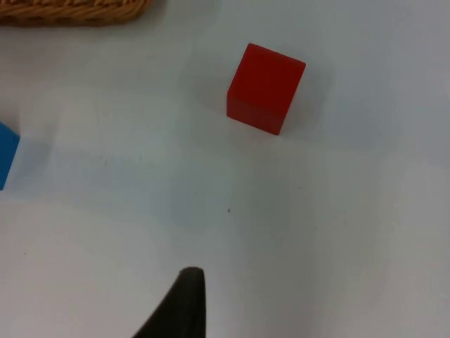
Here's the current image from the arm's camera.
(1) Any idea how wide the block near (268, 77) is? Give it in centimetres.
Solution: 5 cm
